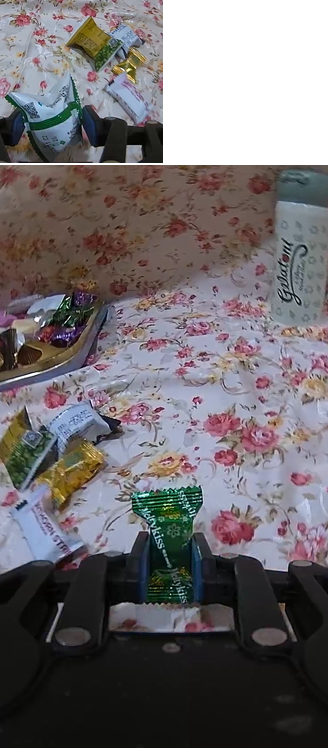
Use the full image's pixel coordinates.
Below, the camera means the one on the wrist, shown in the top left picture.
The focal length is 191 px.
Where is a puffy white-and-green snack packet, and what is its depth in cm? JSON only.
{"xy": [51, 115], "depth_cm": 13.0}
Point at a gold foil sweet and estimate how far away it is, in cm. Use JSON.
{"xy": [129, 64], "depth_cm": 24.4}
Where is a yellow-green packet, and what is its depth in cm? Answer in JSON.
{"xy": [95, 43], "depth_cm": 24.0}
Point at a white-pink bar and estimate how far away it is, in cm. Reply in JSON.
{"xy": [129, 100], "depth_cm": 21.9}
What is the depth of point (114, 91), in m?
0.228
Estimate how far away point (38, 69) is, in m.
0.240
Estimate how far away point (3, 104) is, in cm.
20.9
